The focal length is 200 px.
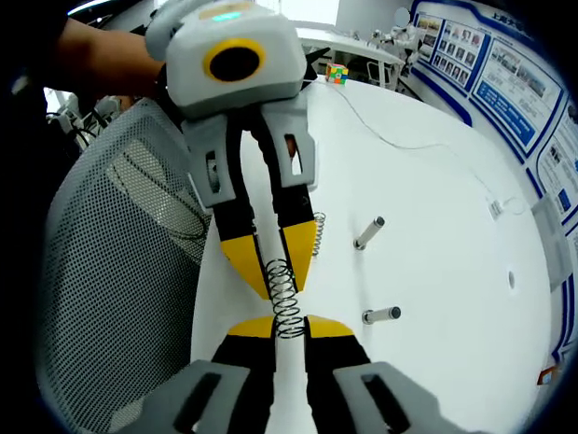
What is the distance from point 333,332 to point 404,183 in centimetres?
29.5

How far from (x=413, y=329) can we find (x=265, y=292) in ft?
0.635

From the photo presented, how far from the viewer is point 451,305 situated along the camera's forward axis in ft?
0.602

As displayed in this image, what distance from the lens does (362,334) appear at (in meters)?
0.173

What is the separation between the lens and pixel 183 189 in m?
0.222

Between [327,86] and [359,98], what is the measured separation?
0.103 meters

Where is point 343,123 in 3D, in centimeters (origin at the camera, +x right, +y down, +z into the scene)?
(11.2, -19.5, 36.6)

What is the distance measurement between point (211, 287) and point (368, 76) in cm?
248.9

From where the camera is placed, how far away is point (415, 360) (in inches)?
5.91

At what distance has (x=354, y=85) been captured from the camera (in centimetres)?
51.4

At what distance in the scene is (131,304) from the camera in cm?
13.8

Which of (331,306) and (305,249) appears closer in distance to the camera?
(305,249)

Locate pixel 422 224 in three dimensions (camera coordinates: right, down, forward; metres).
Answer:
(0.203, 0.010, 0.249)

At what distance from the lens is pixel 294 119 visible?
0.371 feet

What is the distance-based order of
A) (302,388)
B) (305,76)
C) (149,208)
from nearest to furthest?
(302,388) → (149,208) → (305,76)

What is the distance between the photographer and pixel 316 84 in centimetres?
48.6

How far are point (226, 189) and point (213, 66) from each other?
0.069 metres

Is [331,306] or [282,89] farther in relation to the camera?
[331,306]

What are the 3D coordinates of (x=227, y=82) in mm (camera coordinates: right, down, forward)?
(-32, -69, 80)

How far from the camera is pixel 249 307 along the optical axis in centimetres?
18.6

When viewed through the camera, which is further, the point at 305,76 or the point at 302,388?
the point at 305,76

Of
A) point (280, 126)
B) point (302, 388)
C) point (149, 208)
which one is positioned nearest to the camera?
point (280, 126)

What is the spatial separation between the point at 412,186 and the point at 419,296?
18.6cm
